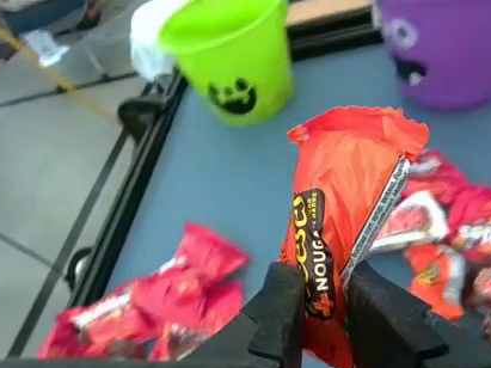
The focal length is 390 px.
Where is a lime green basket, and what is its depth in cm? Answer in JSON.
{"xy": [233, 54], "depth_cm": 38.7}
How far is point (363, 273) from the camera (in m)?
0.096
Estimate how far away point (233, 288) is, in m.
0.329
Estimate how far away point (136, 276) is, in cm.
37.4
